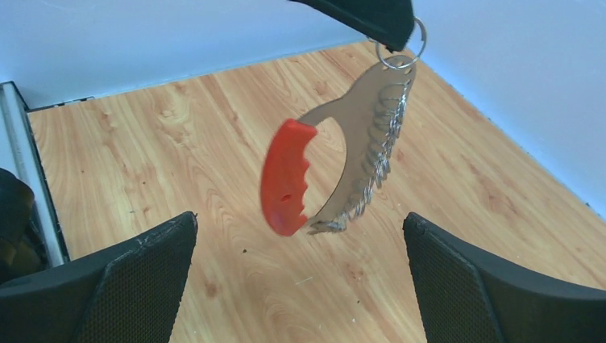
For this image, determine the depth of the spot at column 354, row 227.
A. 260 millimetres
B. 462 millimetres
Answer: B
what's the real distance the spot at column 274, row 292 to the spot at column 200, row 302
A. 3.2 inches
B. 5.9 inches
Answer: A
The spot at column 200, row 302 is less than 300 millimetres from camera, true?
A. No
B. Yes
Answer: A
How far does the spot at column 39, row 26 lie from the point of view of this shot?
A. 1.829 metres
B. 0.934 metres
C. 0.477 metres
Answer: C
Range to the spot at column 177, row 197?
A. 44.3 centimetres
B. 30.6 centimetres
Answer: A
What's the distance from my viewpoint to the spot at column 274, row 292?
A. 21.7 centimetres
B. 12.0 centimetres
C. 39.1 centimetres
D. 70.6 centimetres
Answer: C
